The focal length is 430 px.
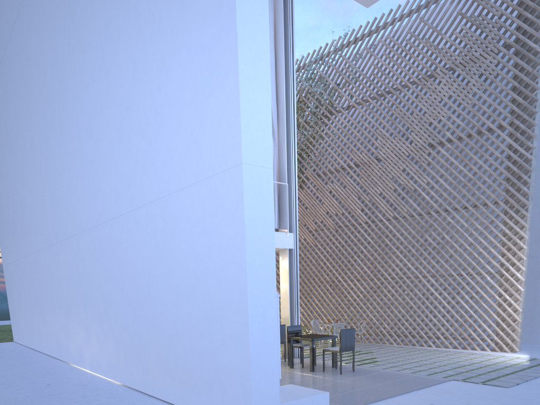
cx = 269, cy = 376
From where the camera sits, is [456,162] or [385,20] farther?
[385,20]

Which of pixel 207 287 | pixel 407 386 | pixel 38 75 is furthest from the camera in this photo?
pixel 38 75

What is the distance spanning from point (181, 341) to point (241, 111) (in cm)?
138

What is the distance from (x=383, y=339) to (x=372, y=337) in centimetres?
97

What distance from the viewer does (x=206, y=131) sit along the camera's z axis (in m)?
2.29

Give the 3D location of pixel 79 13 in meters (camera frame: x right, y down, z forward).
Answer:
(-1.49, -2.85, 3.40)

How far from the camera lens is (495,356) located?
4.70 metres

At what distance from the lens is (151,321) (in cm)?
319

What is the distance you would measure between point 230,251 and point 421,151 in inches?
168

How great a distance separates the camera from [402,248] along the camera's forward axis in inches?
224

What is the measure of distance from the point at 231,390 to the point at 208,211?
100 centimetres

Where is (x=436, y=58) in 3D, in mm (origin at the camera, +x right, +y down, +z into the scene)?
(1956, -3747, 5101)

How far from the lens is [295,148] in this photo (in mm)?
4632

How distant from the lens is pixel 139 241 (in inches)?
124

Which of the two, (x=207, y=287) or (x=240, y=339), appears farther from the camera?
(x=207, y=287)

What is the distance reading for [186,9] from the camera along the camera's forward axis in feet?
7.44

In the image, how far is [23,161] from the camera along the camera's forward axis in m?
5.55

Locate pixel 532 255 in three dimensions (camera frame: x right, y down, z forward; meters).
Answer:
(3.37, -1.56, 5.57)

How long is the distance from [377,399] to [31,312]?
565cm

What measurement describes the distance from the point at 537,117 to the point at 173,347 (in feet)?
15.0

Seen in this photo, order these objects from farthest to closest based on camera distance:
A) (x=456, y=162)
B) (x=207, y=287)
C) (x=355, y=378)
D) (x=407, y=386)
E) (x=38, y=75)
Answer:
(x=456, y=162) > (x=38, y=75) > (x=355, y=378) > (x=407, y=386) > (x=207, y=287)

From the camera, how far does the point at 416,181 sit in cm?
549

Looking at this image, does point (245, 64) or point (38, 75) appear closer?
point (245, 64)
